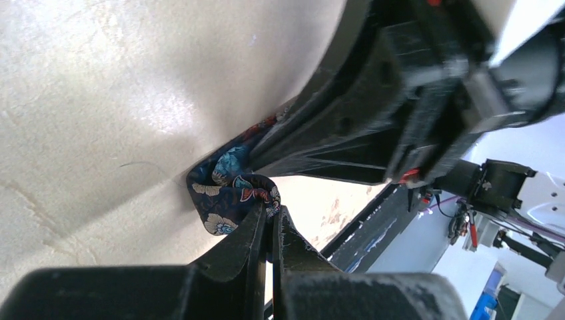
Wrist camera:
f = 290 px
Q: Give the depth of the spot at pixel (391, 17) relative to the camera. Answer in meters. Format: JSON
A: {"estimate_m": 0.101}
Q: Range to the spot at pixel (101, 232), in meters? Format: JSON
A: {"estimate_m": 0.144}
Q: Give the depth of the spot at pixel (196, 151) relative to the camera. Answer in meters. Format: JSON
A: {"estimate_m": 0.166}
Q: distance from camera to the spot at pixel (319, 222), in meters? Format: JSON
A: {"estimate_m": 0.302}
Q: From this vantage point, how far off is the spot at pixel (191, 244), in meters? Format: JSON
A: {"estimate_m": 0.188}
